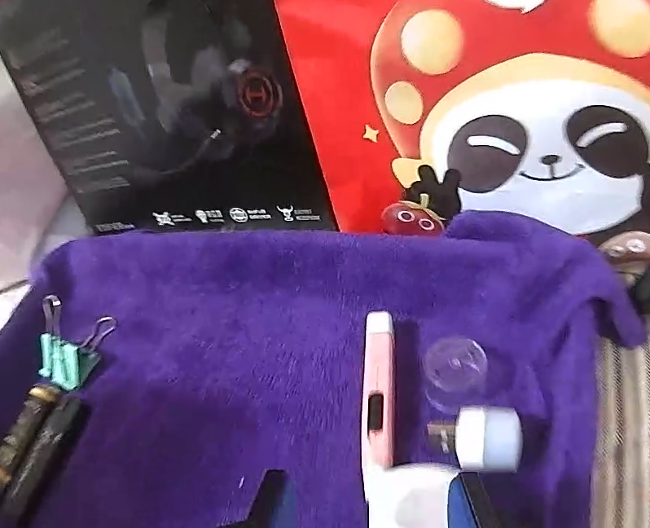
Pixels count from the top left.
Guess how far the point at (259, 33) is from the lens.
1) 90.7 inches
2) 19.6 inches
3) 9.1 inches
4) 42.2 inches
3
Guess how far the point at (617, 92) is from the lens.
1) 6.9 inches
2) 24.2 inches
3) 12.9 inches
1
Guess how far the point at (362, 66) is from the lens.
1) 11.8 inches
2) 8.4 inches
2
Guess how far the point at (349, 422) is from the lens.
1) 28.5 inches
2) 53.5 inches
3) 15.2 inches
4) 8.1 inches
4
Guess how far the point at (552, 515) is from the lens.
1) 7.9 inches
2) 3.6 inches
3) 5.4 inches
3
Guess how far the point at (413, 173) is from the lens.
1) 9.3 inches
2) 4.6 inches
1
